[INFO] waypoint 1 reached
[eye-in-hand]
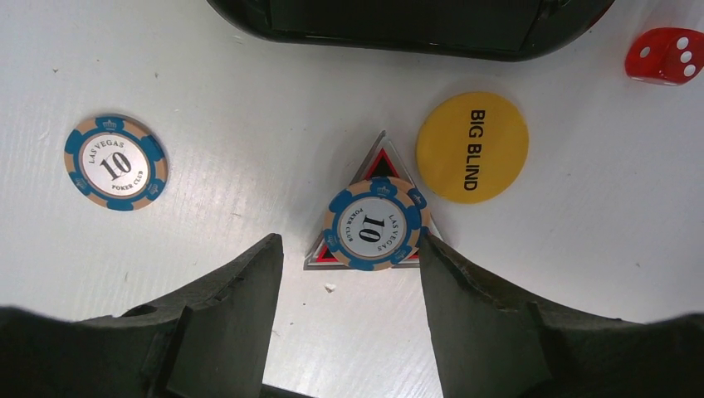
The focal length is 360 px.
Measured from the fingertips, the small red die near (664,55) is 13.5 cm away.
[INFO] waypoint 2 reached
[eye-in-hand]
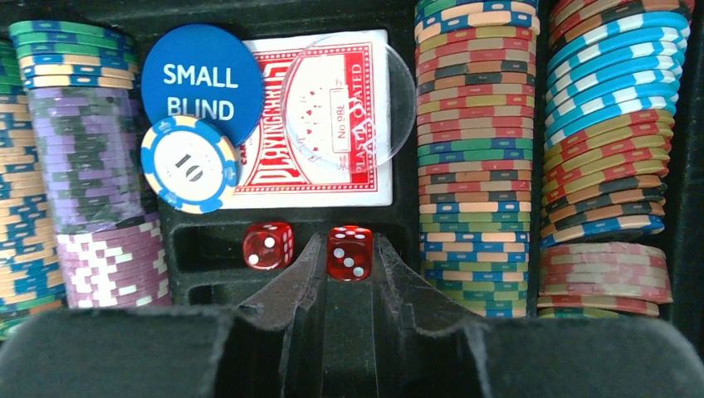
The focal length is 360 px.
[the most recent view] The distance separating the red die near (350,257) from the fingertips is 1.1 cm.
